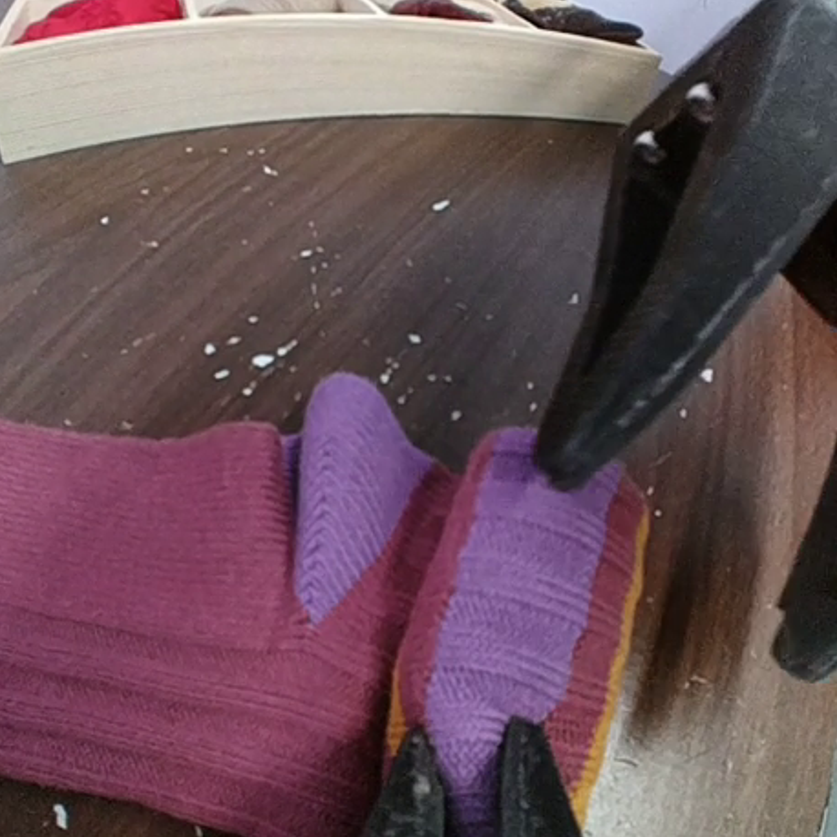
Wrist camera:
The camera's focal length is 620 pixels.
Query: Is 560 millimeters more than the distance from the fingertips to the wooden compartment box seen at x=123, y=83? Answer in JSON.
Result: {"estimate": true}
